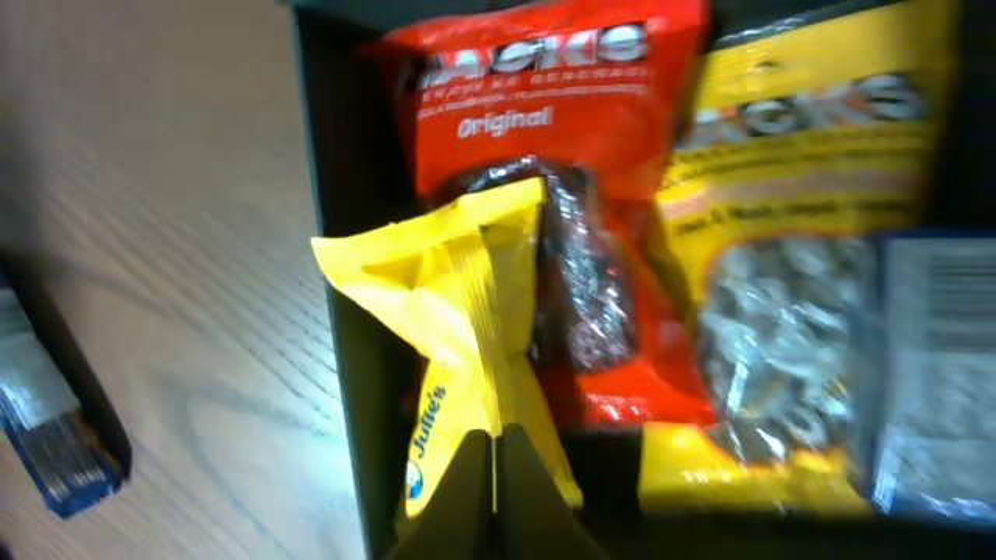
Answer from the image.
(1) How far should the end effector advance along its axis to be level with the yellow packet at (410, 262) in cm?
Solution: 5.9cm
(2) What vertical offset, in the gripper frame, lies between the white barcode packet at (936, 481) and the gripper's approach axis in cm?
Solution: Down by 3.4cm
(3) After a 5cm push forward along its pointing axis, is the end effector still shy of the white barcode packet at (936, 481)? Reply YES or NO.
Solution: NO
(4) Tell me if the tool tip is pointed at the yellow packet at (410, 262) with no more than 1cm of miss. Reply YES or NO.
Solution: NO
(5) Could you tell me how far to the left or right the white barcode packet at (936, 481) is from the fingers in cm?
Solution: Right by 11.8cm
